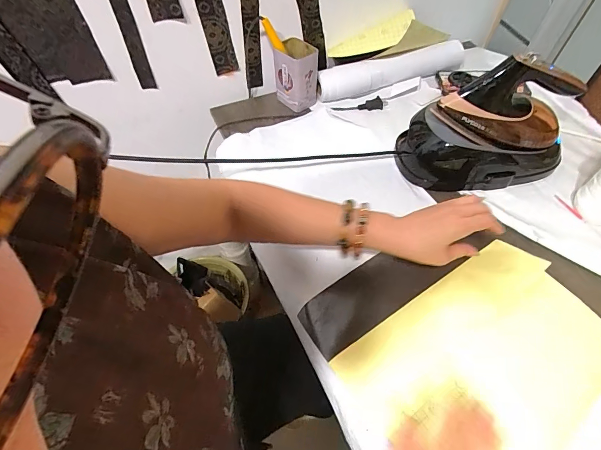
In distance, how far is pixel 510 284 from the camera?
474mm

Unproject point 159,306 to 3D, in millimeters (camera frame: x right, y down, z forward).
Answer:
(-113, 66, 301)

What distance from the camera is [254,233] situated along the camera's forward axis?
471 mm

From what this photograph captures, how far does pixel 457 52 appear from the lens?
79.0 cm

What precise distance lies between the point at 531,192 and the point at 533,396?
36.6 centimetres

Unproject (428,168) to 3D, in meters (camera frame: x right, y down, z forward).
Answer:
(0.230, -0.103, 0.619)

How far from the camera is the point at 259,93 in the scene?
79.9 cm

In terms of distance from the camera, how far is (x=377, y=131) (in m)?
0.71

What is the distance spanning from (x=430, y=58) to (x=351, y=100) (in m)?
0.21

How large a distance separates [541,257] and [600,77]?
1.594 feet

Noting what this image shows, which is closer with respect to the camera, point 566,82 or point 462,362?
point 462,362

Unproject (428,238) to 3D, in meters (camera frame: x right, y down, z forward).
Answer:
(0.163, 0.016, 0.438)

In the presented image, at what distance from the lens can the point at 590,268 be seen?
0.52m

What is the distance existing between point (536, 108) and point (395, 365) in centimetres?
47.4

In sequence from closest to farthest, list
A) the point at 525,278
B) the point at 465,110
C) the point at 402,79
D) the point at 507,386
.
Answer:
the point at 507,386 → the point at 525,278 → the point at 465,110 → the point at 402,79

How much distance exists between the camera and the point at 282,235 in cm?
46.9

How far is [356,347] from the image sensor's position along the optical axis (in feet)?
1.53

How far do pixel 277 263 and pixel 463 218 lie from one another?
286 millimetres

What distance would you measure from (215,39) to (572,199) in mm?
716

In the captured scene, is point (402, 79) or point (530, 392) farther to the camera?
point (402, 79)

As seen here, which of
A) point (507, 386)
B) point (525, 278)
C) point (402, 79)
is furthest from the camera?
point (402, 79)

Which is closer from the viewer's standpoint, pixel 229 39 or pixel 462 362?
pixel 462 362

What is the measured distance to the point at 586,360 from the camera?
0.43m
